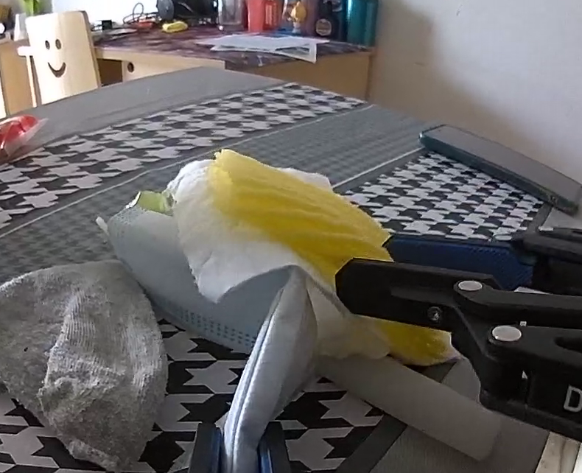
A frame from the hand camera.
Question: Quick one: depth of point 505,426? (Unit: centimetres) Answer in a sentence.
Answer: Point 505,426 has a depth from the camera of 15.2 centimetres.

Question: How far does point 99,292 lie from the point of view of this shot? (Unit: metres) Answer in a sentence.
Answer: Along the camera's viewing axis, point 99,292 is 0.160 metres out.

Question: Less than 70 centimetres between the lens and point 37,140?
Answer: Yes.

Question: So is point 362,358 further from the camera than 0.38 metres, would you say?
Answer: No.

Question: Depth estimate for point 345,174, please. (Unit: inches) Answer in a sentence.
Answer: The range from the camera to point 345,174 is 13.1 inches.

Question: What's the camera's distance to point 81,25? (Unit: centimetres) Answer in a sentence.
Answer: The range from the camera to point 81,25 is 90.4 centimetres.

